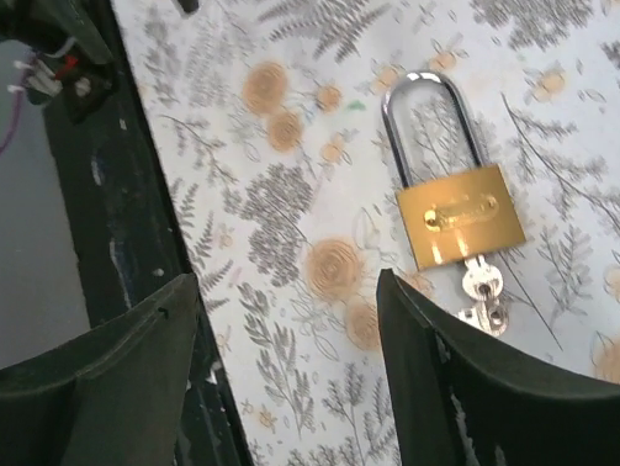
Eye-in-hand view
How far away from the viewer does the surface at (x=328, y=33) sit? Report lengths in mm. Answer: Roughly 333 millimetres.
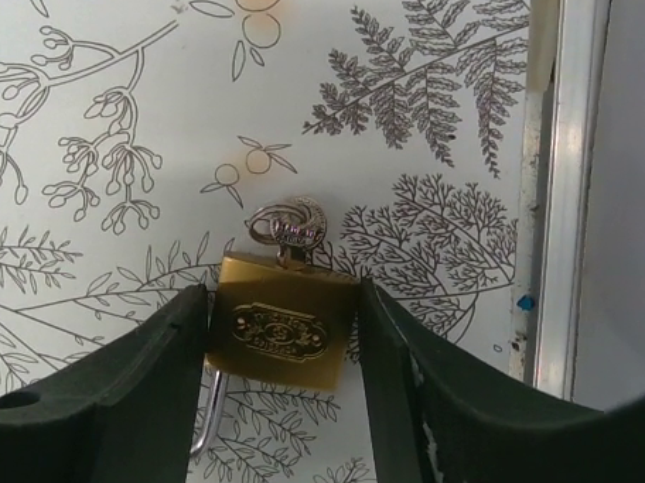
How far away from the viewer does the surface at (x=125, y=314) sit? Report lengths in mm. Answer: Roughly 152 millimetres.
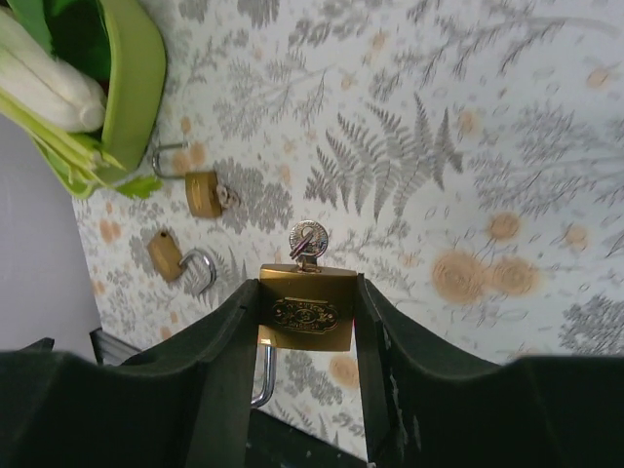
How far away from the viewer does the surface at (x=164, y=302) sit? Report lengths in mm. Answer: Roughly 612 millimetres.
